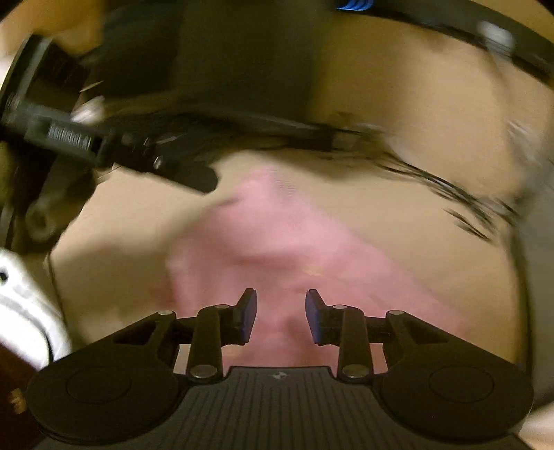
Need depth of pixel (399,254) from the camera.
Approximately 30.5 centimetres

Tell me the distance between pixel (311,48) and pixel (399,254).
Approximately 29.8 centimetres

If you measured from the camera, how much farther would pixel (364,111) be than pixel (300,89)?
Approximately 15.1 centimetres

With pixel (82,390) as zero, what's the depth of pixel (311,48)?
Approximately 24.1 centimetres

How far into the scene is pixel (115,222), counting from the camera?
Approximately 31.3 centimetres

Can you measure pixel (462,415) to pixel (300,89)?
Approximately 38.0 centimetres

